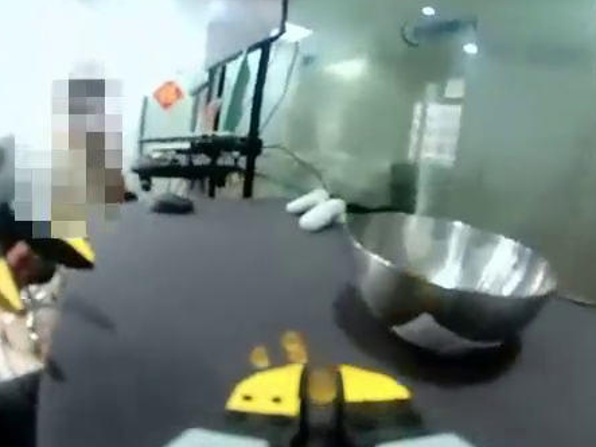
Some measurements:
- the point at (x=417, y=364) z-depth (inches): 8
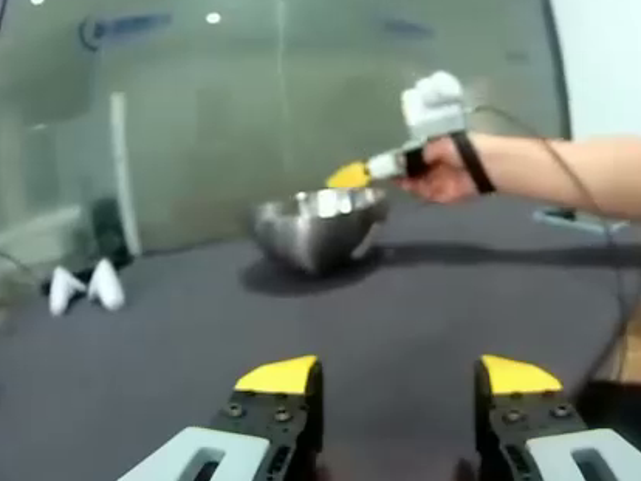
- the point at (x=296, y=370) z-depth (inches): 4
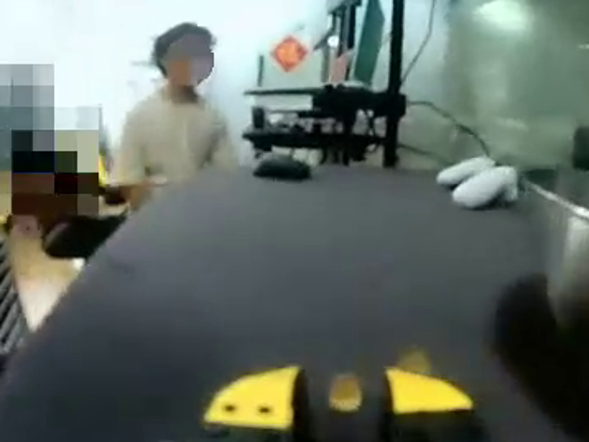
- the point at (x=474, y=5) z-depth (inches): 31
